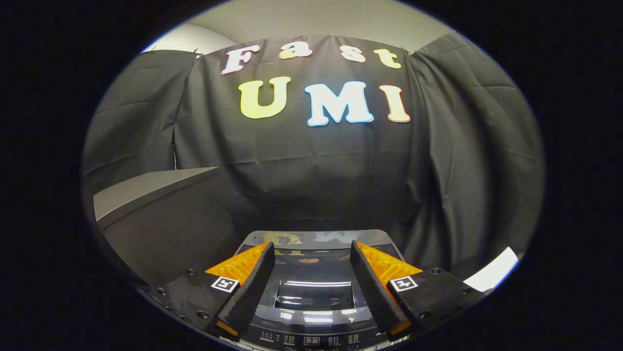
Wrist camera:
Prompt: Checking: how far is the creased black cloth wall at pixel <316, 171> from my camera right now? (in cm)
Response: 84

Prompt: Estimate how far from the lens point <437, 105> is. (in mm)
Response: 641

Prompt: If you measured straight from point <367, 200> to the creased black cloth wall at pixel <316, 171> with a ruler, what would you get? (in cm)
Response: 35

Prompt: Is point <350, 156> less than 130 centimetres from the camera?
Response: yes

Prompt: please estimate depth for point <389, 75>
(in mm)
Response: 733

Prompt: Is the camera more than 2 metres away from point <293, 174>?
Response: no

